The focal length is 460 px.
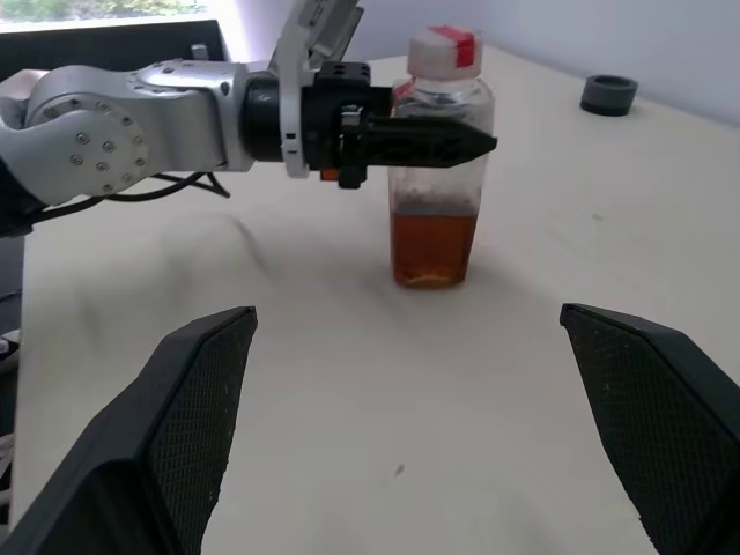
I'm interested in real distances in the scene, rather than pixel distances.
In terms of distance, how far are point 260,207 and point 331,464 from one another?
0.251 meters

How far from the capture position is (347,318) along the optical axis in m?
0.294

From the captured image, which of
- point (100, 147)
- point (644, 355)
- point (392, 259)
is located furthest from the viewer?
point (392, 259)

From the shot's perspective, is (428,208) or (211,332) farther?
(428,208)

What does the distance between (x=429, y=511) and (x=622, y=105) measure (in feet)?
1.944

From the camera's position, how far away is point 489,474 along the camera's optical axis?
0.211 meters

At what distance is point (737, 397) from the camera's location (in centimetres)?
6.4

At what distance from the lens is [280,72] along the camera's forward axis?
235mm

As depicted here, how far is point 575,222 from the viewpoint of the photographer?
38.3cm

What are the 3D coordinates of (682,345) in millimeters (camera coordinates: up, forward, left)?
(-11, 74, -52)

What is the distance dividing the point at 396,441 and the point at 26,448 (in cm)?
18.6

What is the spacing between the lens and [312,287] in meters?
0.317

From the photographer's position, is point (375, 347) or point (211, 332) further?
point (375, 347)

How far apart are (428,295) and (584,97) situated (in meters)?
0.468

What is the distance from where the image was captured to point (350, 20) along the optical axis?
29.1cm

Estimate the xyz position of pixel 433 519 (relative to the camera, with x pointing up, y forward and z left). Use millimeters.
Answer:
(-104, 195, -30)

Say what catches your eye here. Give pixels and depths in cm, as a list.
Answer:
- upright bottle [438, 174]: 26.0 cm

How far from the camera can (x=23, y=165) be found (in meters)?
0.234
